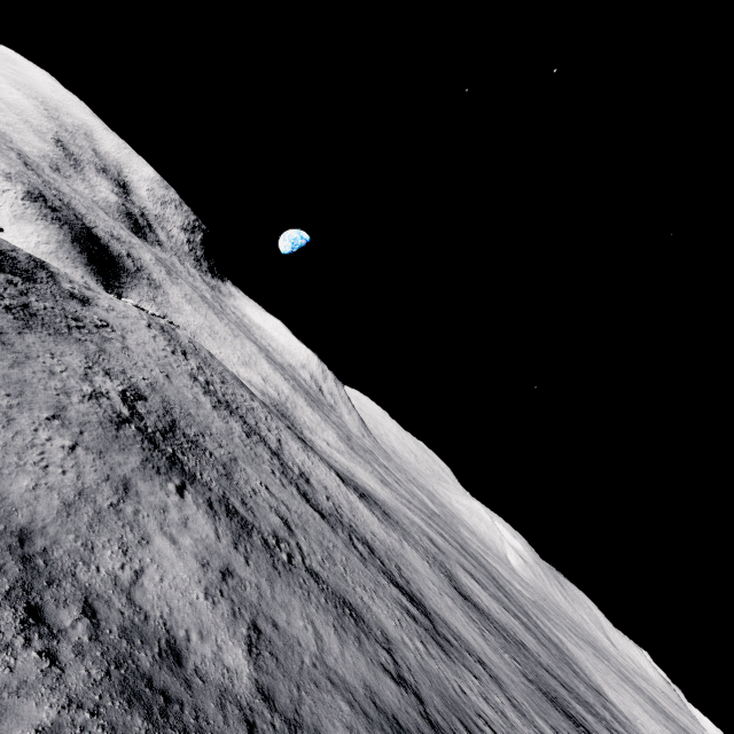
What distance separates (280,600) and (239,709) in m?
5.27

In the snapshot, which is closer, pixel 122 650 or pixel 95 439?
pixel 122 650

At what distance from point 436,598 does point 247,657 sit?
28455mm

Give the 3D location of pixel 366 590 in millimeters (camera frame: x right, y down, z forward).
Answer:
(-32, 12470, 20516)

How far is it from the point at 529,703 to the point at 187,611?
27377 mm

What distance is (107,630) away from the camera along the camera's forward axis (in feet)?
23.8

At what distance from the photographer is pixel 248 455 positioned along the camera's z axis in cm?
2716

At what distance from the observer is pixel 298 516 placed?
23.1 metres

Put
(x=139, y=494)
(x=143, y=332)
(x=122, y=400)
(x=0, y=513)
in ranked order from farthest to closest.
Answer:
(x=143, y=332) → (x=122, y=400) → (x=139, y=494) → (x=0, y=513)

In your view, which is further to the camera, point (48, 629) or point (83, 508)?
point (83, 508)

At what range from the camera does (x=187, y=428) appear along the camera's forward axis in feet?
73.5

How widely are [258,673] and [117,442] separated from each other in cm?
991

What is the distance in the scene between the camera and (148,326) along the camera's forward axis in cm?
3819

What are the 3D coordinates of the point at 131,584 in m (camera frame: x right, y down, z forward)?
(-5.66, 5.22, 8.82)

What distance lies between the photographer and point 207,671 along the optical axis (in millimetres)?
8102

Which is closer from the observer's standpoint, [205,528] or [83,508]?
[83,508]

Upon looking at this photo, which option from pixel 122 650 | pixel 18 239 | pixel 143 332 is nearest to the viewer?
pixel 122 650

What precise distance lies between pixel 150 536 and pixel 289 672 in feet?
18.0

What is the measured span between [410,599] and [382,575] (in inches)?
102

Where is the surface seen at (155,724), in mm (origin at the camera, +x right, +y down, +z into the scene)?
(-3549, 5993, 6156)

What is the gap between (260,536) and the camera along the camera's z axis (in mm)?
16344

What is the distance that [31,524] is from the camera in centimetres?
829

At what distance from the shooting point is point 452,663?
20.5 metres
